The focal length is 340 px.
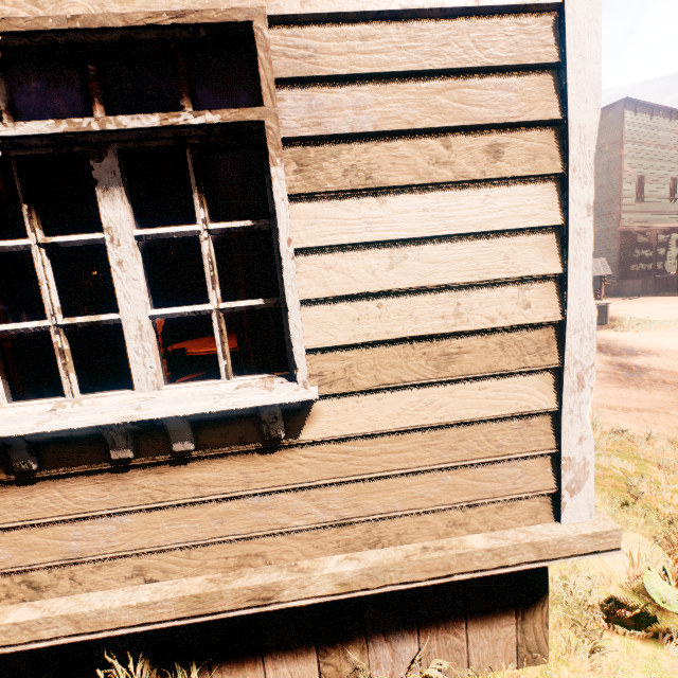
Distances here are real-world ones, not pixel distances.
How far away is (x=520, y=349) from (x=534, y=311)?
179 mm

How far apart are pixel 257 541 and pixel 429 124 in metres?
2.01

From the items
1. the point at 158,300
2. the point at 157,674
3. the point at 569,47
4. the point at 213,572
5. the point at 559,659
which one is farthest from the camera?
the point at 158,300

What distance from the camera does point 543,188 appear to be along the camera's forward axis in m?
1.48

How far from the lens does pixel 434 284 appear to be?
149 cm

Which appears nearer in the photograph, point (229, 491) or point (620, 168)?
point (229, 491)

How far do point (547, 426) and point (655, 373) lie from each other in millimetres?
7323

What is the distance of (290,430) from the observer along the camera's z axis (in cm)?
154

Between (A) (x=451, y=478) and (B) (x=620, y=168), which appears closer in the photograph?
(A) (x=451, y=478)

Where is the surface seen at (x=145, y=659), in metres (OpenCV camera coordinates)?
(-1.01, 1.68, 1.78)

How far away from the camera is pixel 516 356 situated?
1574 mm

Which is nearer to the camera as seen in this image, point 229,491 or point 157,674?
point 229,491

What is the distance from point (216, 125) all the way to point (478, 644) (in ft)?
9.65

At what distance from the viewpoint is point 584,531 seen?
1.65 m

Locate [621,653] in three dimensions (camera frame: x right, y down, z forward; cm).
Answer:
(169, 188, 203)

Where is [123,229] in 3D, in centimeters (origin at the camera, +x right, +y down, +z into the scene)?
(-88, -45, 139)

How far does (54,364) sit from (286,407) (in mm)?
1108

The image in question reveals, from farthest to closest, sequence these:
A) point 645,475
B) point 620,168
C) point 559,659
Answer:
point 620,168, point 645,475, point 559,659

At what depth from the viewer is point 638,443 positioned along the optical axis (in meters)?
4.10

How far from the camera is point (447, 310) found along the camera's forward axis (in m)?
1.52

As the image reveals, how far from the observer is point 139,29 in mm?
1245

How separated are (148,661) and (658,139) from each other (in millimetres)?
31827

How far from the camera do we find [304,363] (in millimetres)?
1457
